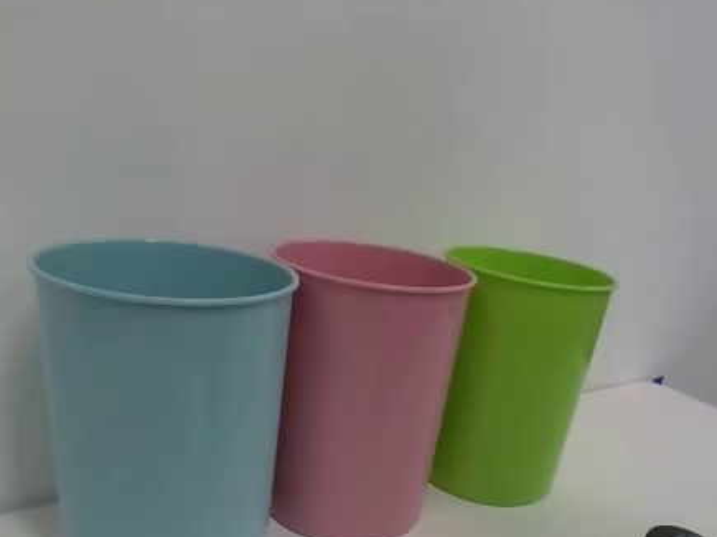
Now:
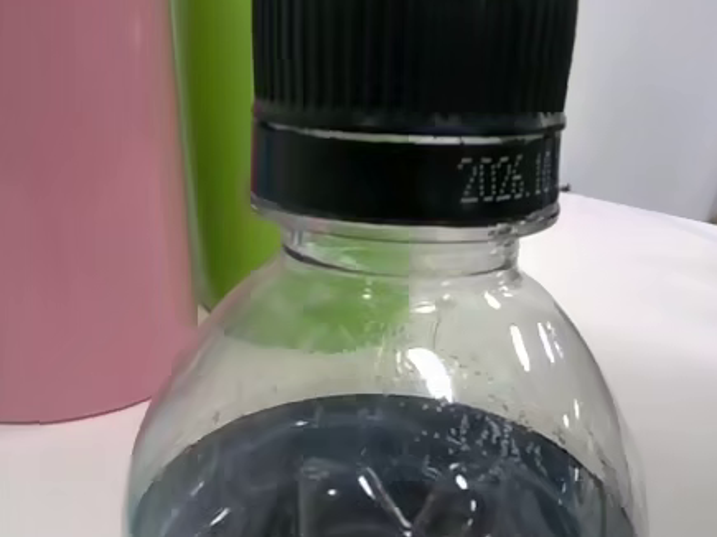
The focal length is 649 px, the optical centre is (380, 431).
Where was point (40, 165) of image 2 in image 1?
[394, 416]
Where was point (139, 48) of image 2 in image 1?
[450, 356]
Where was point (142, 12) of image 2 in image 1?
[457, 339]
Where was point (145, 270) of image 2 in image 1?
[420, 465]
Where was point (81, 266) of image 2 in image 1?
[395, 464]
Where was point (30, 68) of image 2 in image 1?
[407, 373]
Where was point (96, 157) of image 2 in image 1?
[419, 411]
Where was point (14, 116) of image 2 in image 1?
[392, 394]
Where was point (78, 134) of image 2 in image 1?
[415, 401]
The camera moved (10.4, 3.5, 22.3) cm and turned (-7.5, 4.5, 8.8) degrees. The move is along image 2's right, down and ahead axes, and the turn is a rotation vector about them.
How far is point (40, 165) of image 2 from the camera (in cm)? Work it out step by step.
Match in image 1: (394, 416)
Lens distortion: small
Corrected for the turn = (394, 416) rotated by (7.5, -4.5, -8.8) degrees = (334, 332)
Disparity in x = 334 - 40 = 294 px
Pixels from centre = 334 - 380 = -46 px
Depth = (focal length * move right - pixels from centre * move ahead) / disparity = (649 * 10.4 - (-46) * 22.3) / 294 = (6749.6 - (-1025.8)) / 294 = 7775.4 / 294 = 26.4 cm
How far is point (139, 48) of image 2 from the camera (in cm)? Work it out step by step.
Match in image 1: (450, 356)
Lens distortion: small
Corrected for the turn = (450, 356) rotated by (7.5, -4.5, -8.8) degrees = (381, 263)
Disparity in x = 381 - 139 = 242 px
Pixels from centre = 381 - 380 = 1 px
Depth = (focal length * move right - pixels from centre * move ahead) / disparity = (649 * 10.4 - 1 * 22.3) / 242 = (6749.6 - 22.3) / 242 = 6727.3 / 242 = 27.8 cm
